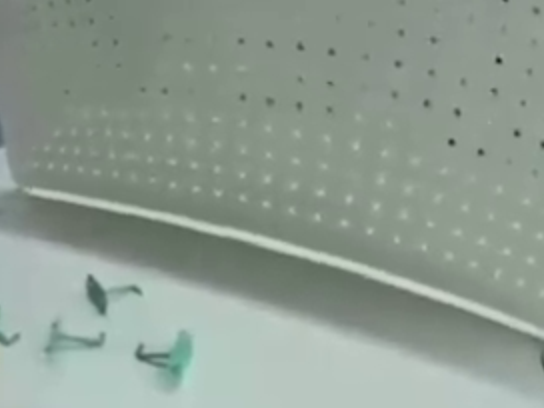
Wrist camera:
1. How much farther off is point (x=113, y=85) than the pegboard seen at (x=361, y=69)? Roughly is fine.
79 mm
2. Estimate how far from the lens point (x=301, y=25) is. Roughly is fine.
326 mm
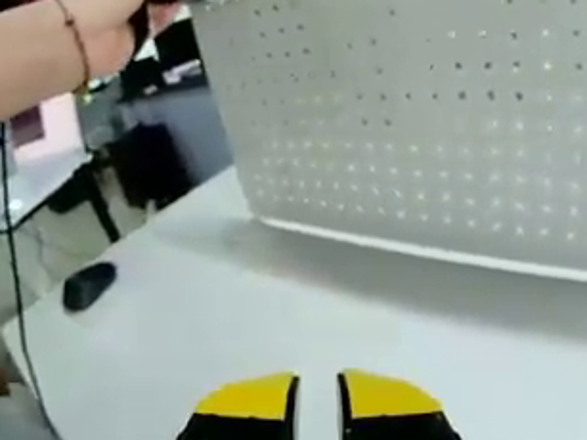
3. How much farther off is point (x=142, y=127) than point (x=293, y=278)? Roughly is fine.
2213 mm
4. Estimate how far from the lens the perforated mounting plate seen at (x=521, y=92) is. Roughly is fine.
275 mm
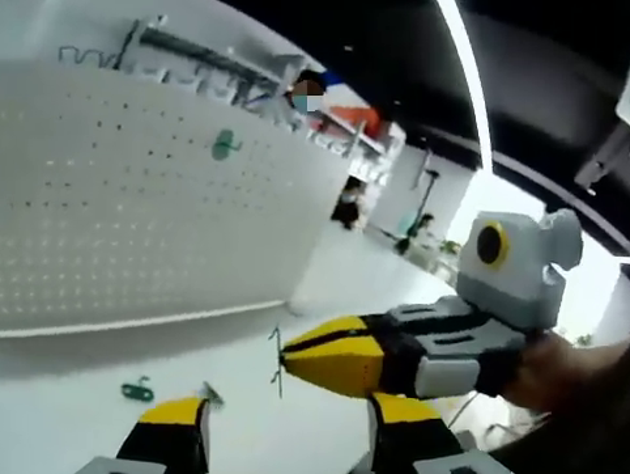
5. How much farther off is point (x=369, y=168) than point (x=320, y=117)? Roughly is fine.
990 mm
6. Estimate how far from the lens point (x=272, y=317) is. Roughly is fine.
593 mm
